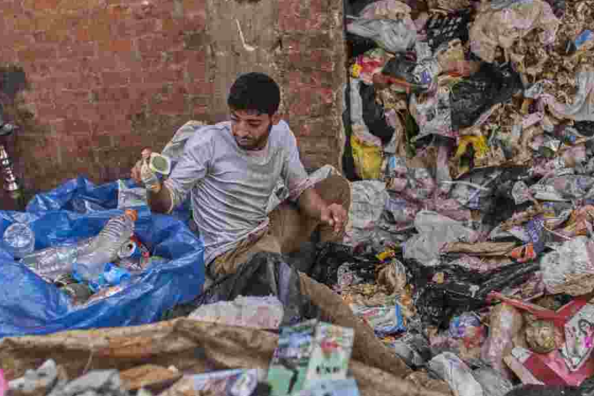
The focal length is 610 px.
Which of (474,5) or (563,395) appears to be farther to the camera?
(474,5)

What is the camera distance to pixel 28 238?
2.96 m

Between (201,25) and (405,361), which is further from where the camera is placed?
(201,25)

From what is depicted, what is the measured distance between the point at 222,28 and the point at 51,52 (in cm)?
119

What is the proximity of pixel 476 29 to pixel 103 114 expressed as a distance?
2.53 m

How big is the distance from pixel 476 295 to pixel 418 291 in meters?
0.34

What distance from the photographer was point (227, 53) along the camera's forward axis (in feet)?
12.0

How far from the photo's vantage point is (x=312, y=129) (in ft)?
12.3

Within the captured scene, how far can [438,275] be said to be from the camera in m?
3.42

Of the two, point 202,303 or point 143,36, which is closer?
point 202,303

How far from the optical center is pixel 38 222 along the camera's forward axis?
10.1 feet

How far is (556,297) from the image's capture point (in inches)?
120

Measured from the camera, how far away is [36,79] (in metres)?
4.02

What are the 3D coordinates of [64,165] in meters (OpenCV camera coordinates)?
(-1.63, -0.23, 4.22)

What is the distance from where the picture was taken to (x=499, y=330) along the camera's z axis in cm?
290

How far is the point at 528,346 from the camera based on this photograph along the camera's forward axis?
287cm

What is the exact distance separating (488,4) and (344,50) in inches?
48.3

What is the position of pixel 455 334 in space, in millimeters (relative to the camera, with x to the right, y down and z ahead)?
(794, 683, 3056)

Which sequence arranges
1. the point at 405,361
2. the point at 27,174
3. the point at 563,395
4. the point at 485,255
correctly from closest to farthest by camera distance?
1. the point at 563,395
2. the point at 405,361
3. the point at 485,255
4. the point at 27,174

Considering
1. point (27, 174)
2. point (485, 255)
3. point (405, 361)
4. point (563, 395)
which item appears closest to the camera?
point (563, 395)

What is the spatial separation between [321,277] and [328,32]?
1452mm

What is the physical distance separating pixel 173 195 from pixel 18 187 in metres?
2.13

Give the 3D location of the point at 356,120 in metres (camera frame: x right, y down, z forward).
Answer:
(0.40, -0.51, 4.04)
